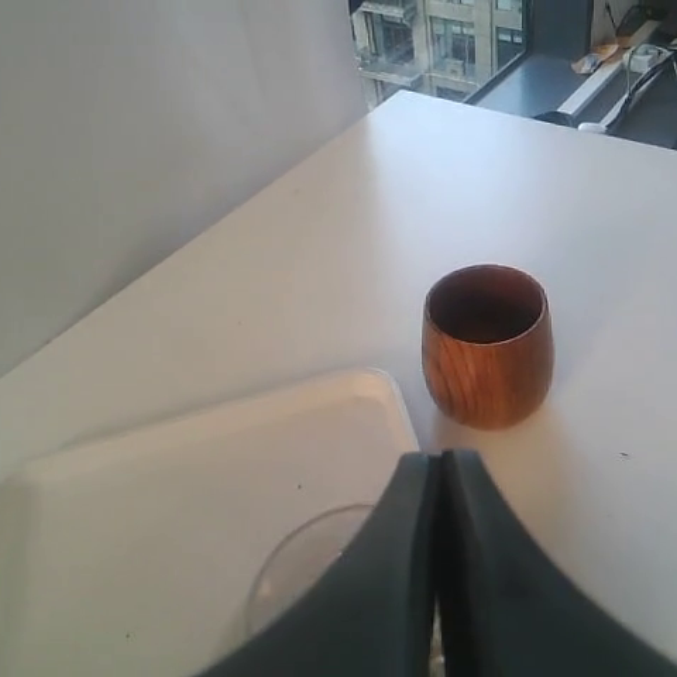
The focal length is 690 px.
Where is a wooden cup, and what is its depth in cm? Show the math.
Position in the image: (488, 327)
Edge pixels: (488, 265), (488, 428)
Size in the image = 428 - 265 = 163 px
True size ≈ 9.2 cm
Distance = focal length · true size / size in the image = 690 · 9.2 / 163 = 38.9 cm
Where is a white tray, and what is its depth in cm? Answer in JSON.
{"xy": [124, 546], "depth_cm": 37.1}
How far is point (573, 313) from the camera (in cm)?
47.3
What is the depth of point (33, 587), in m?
0.36
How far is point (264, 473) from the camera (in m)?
0.40
